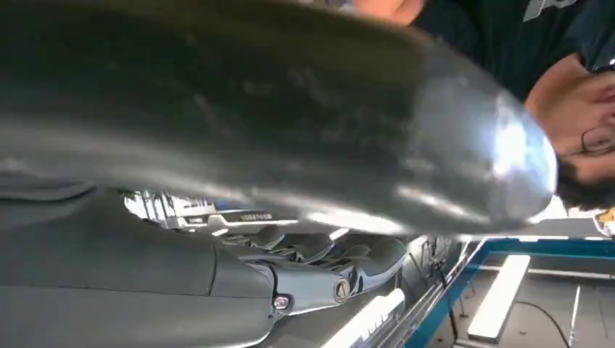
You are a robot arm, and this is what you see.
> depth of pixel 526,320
Approx. 3.45 metres.
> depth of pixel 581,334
Approx. 3.14 metres.
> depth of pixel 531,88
Approx. 0.62 metres.
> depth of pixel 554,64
Approx. 0.60 metres.
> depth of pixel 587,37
Approx. 0.61 metres.
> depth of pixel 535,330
Approx. 3.33 metres.
